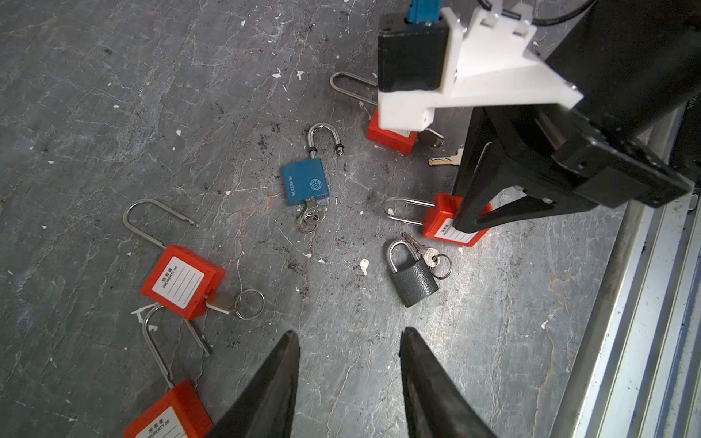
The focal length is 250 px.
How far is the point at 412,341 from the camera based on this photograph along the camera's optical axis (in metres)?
0.086

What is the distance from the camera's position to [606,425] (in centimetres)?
19.9

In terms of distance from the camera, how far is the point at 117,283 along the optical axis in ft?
0.677

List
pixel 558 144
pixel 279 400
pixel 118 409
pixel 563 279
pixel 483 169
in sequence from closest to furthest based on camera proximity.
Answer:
1. pixel 279 400
2. pixel 558 144
3. pixel 483 169
4. pixel 118 409
5. pixel 563 279

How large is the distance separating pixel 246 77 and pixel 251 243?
16.4 centimetres

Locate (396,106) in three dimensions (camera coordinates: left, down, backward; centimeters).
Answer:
(-2.4, -4.8, -12.4)

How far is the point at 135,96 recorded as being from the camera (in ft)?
0.811

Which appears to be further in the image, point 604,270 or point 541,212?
point 604,270

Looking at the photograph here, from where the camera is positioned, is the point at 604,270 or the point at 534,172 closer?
the point at 534,172

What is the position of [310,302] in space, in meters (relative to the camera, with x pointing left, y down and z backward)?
(0.033, 0.076, -0.210)

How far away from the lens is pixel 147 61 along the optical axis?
0.257 metres

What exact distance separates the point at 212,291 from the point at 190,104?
0.575ft

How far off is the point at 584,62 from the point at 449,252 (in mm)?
152

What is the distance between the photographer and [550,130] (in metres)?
0.113

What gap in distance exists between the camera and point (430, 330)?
0.209 m

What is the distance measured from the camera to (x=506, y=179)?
135 mm

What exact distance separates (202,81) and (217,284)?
19.3 centimetres
